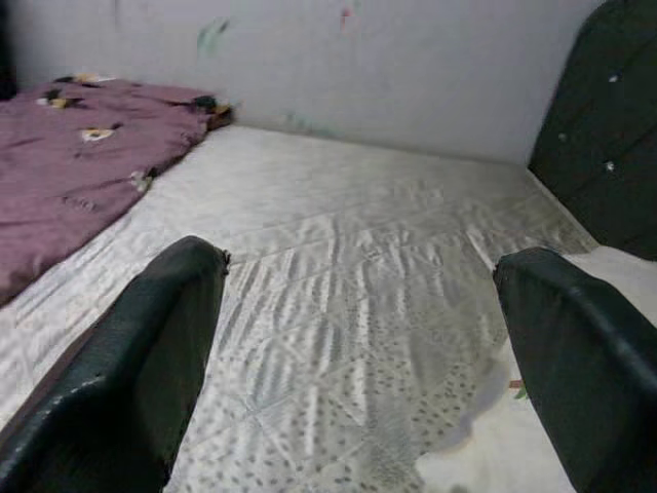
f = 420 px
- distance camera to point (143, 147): 1.11 m
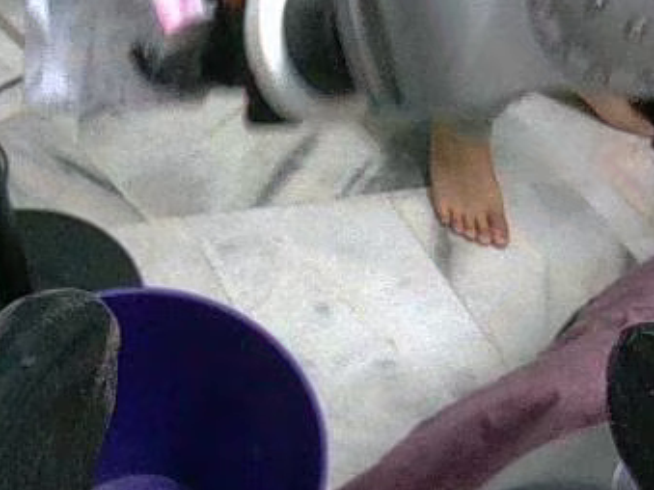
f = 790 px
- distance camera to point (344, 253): 1.06 m
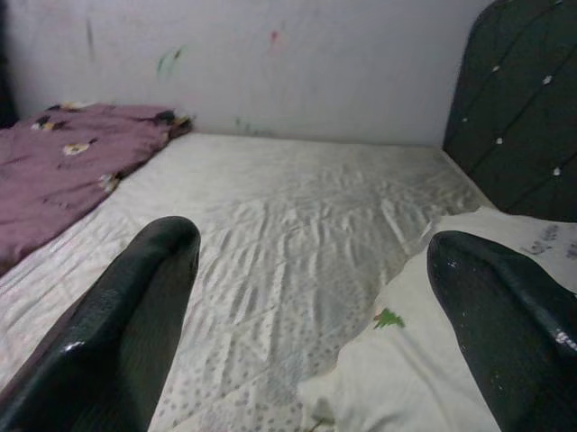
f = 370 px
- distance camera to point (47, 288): 0.69 m
